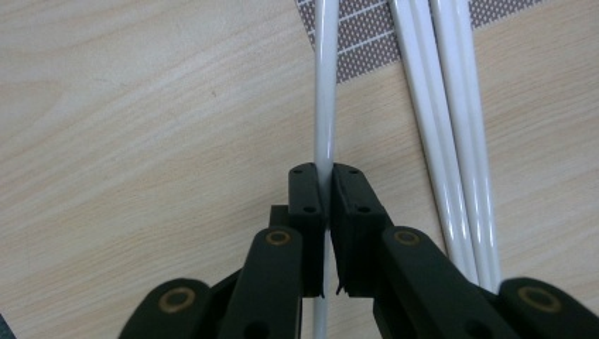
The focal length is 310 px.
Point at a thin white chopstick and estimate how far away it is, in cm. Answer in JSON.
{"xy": [444, 163], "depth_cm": 14.1}
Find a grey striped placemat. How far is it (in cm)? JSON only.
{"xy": [369, 47], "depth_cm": 13.5}
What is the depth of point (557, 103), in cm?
14.1
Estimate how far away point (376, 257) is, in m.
0.077
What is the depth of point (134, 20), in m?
0.132
